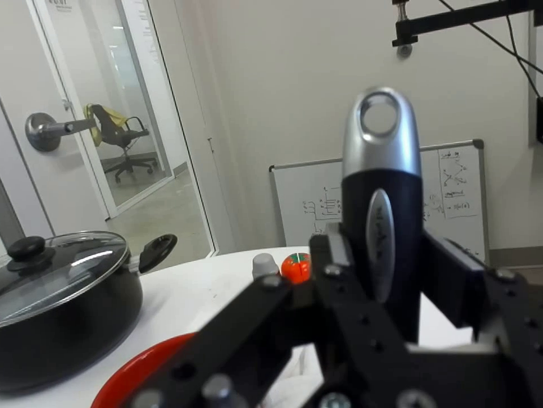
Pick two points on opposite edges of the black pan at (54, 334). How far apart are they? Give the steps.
Physical span ≈ 18.6 cm
Edges: (24, 238), (101, 357)
Apparent span = √((101 - 24)² + (357 - 238)²) = 142 px
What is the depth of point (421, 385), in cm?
7.6
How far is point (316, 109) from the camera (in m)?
1.90
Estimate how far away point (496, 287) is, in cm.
11.4
